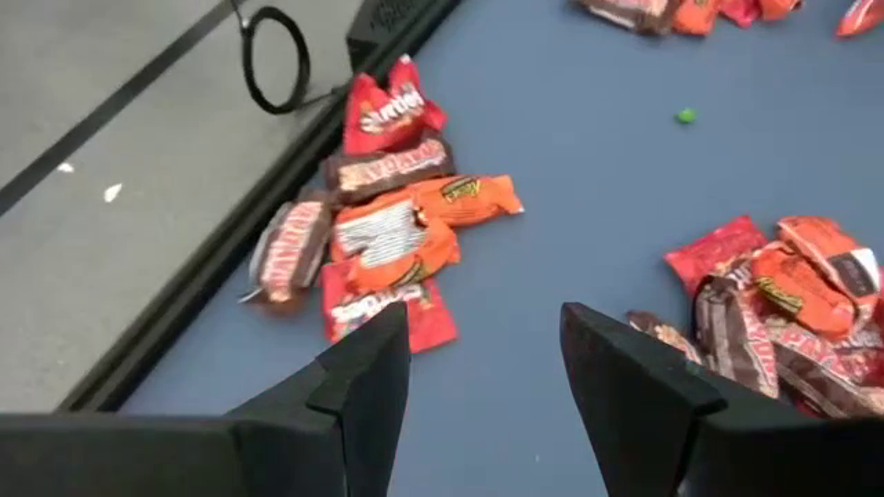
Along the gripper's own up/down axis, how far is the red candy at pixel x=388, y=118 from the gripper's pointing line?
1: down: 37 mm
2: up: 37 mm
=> 2
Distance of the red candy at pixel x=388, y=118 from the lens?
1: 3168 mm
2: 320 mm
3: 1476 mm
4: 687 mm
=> 2
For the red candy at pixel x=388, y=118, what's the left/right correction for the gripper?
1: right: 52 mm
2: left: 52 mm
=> 2
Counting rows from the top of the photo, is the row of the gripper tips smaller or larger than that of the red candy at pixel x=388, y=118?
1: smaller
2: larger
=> 2
